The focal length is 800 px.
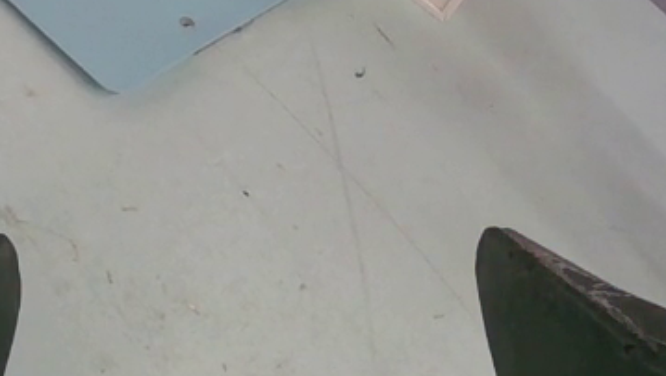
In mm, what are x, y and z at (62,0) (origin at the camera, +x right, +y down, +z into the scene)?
(-146, -101, 412)

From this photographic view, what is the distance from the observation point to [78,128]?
0.373m

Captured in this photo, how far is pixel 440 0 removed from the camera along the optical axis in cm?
55.6

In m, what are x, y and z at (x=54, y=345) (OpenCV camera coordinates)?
(-0.112, 0.063, 0.313)

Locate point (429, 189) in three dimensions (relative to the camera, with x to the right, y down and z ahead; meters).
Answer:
(0.053, 0.001, 0.462)

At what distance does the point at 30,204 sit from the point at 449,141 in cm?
25.7

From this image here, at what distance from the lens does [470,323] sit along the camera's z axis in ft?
1.380

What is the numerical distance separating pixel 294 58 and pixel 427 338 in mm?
180

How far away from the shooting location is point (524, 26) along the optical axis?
607 mm

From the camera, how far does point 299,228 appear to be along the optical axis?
0.403 meters

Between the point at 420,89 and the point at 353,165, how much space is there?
92 mm

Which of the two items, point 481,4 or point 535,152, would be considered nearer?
point 535,152

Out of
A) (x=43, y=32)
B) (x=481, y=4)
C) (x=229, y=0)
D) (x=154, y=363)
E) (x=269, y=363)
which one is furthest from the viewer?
(x=481, y=4)

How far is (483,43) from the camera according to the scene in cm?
57.0

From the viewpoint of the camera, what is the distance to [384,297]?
0.405 meters

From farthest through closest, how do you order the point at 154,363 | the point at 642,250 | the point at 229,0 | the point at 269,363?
the point at 642,250, the point at 229,0, the point at 269,363, the point at 154,363

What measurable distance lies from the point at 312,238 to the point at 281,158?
0.049 metres

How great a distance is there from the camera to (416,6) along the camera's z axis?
1.833 ft

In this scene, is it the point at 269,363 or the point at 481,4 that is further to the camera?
the point at 481,4

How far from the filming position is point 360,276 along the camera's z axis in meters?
0.404

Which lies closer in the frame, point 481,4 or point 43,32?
point 43,32

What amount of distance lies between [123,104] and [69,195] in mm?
64

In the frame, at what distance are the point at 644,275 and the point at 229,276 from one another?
0.275 metres
